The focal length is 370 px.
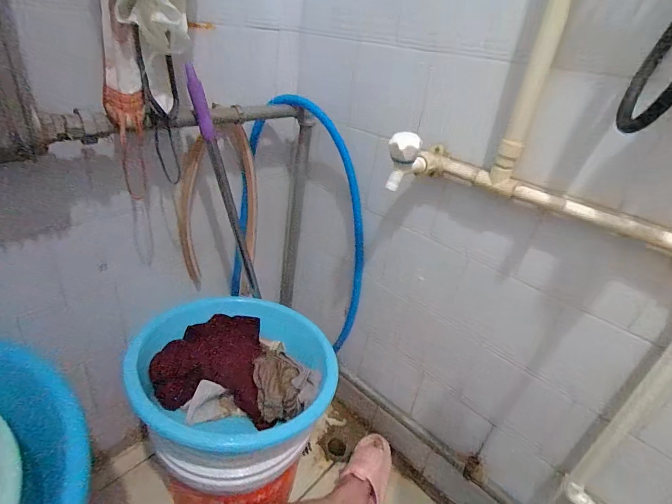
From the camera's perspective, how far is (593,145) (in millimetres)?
491

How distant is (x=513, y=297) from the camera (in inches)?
24.73

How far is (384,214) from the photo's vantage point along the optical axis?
2.414 feet

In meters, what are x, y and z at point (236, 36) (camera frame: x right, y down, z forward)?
(-0.179, -0.384, 0.632)

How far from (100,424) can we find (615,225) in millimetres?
997

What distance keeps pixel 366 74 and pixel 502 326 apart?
1.654 feet

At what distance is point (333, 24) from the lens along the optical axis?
0.677 metres

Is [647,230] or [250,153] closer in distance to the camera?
[647,230]

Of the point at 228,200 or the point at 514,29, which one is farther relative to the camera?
the point at 228,200

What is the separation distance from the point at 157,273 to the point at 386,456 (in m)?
0.656

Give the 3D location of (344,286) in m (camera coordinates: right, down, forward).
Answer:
(0.019, 0.084, 0.907)

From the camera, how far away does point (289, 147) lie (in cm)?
80.8

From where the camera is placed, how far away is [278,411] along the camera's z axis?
63.7cm

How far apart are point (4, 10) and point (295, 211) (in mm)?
589

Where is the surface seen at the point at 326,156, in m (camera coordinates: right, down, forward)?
(-0.023, -0.206, 0.791)

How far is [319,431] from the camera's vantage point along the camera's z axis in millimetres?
1011

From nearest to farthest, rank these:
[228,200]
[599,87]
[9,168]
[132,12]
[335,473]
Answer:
[9,168]
[132,12]
[599,87]
[228,200]
[335,473]

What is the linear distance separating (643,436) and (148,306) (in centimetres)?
87.7

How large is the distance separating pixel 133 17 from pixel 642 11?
582 millimetres

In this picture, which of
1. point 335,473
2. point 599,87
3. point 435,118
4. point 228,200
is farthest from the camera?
point 335,473

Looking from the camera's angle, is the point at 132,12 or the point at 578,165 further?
the point at 578,165

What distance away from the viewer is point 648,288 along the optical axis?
50.5 centimetres

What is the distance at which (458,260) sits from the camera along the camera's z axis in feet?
2.226
